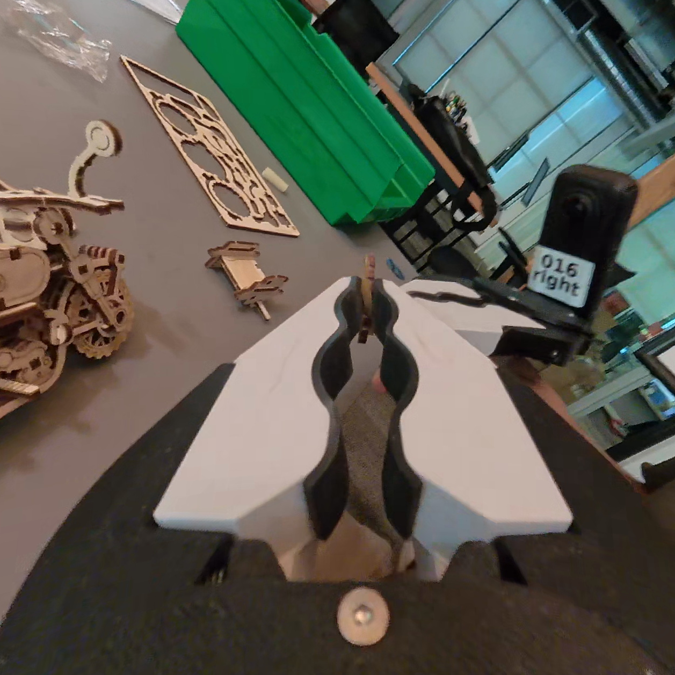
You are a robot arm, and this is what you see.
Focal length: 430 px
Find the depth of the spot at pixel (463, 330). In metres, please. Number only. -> 0.179
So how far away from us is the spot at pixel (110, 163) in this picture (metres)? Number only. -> 0.257
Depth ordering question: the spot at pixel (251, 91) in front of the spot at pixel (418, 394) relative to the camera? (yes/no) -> no
